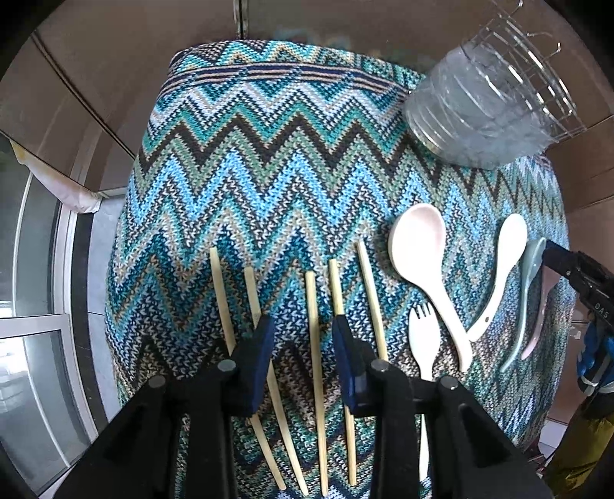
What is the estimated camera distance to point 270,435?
0.128m

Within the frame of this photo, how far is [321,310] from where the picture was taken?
14.3 cm

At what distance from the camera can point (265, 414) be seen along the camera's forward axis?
0.130 m

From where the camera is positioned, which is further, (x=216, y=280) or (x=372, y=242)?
(x=372, y=242)

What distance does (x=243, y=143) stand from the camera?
14.6cm

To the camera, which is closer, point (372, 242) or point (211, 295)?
point (211, 295)

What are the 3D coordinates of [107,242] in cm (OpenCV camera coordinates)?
(-62.6, -5.0, 55.7)

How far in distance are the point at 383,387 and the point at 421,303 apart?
103mm

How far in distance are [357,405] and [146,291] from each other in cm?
12.7

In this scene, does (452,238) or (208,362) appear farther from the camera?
(452,238)

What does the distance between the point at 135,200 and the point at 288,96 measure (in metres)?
0.140

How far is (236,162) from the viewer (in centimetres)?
14.4

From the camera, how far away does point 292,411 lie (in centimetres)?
13.3

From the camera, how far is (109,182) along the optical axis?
444 millimetres

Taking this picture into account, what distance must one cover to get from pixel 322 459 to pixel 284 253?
154 millimetres

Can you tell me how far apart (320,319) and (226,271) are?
6.4cm

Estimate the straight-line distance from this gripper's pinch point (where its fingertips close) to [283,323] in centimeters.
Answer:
1.5

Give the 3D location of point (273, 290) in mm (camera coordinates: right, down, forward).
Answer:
(-18, 19, 139)

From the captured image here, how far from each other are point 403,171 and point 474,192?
84 mm

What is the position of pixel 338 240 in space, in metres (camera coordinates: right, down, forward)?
(0.022, -0.012, 0.148)

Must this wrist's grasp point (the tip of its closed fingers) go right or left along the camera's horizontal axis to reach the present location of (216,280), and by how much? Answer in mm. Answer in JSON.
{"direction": "left", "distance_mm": 51}

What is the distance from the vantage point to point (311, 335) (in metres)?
0.139

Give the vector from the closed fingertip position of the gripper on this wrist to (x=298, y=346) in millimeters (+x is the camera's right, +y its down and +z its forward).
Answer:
(-3, 19, 8)

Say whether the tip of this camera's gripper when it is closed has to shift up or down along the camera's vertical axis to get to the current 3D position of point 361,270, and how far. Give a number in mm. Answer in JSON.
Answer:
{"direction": "up", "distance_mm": 27}

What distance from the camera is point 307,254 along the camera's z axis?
144 mm
